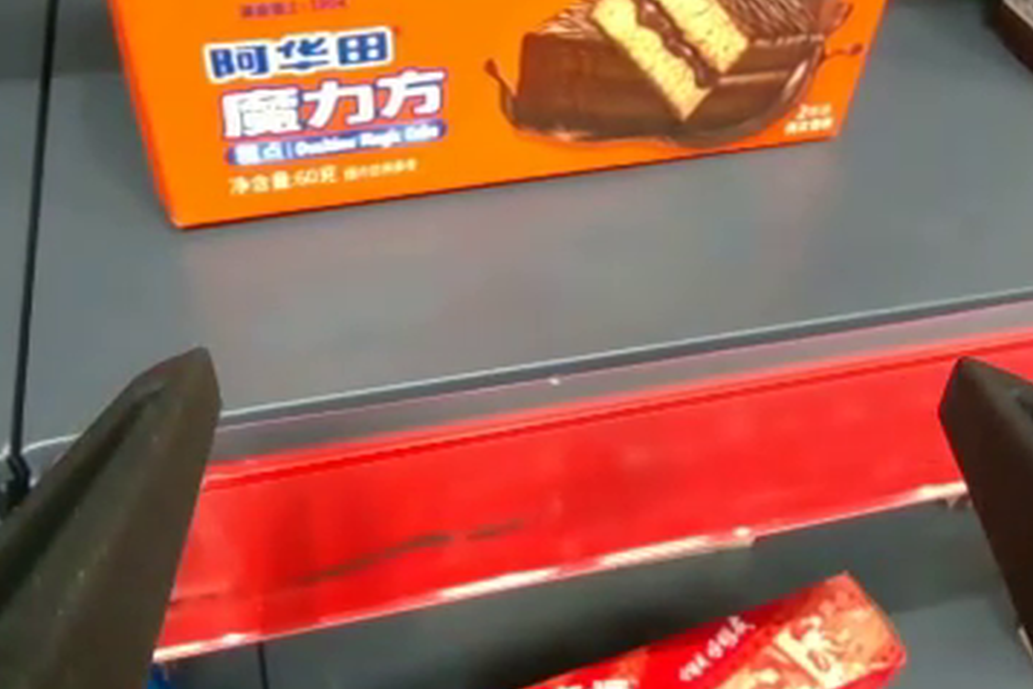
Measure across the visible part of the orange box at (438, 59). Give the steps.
Actual size ~ 17.7 cm
Edge pixels: (125, 59), (863, 59)
Size in pixels = 863 - 125 = 738 px
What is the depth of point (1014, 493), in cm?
10.6
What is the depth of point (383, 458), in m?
0.194
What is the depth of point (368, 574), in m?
0.206
